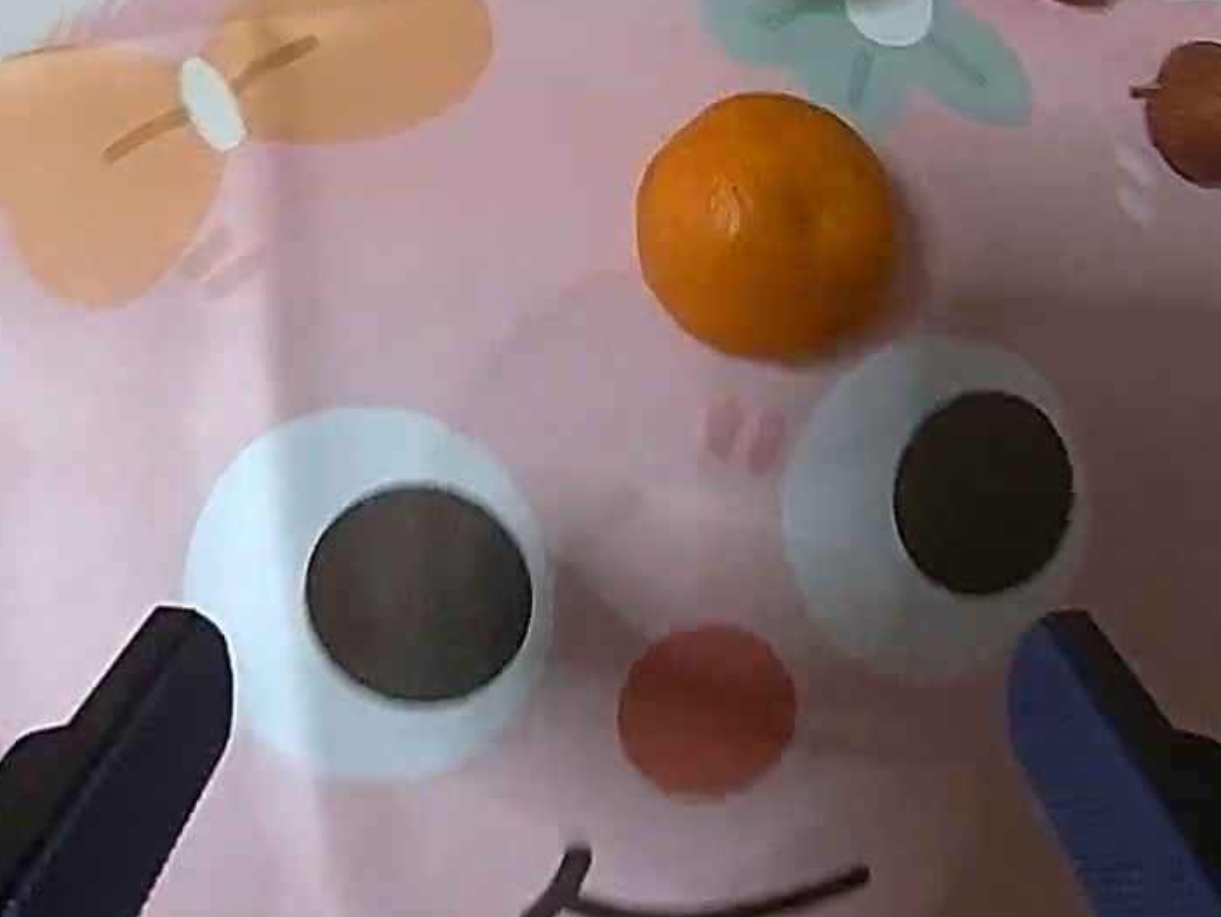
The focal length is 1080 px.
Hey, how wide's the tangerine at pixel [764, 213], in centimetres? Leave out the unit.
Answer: 4.4
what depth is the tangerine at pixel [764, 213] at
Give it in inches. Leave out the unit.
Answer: 6.7
